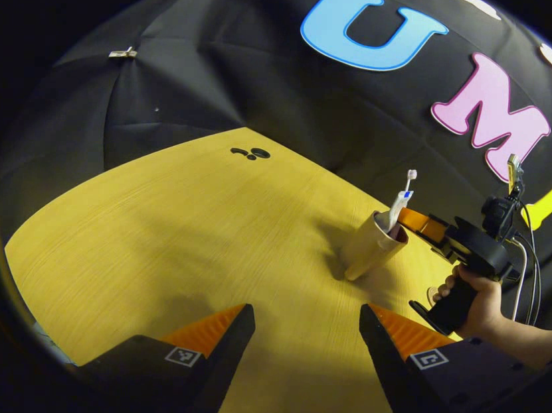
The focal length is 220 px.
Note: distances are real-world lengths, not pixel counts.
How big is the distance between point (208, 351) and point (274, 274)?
0.623ft

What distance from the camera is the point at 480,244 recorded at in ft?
0.43

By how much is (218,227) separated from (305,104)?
17.15 inches

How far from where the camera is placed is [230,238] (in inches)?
11.19

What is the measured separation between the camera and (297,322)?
21.5 cm

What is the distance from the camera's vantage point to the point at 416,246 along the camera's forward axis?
46.9 centimetres

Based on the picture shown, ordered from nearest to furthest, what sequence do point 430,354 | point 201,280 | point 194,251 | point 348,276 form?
point 430,354 < point 201,280 < point 194,251 < point 348,276

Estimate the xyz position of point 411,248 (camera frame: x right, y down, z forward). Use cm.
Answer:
(34.3, 12.0, 45.4)

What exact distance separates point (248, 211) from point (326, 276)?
168 mm

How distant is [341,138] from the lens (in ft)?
1.75

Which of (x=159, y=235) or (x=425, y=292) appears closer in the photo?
(x=159, y=235)

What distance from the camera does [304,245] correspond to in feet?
1.08

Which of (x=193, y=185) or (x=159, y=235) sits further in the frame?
(x=193, y=185)

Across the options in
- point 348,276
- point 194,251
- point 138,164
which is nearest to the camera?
point 194,251

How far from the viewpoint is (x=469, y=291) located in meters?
0.14

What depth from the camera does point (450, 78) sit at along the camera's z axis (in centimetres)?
27.8

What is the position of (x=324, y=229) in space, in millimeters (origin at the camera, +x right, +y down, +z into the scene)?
(89, 49, 382)

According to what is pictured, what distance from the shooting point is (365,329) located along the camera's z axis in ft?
0.38

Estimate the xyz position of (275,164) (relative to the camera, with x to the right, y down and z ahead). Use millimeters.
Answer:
(-4, -116, 513)

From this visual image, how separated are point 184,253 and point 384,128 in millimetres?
524

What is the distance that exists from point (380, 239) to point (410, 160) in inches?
13.84

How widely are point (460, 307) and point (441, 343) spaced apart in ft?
0.51

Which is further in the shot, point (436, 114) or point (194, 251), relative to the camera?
point (436, 114)
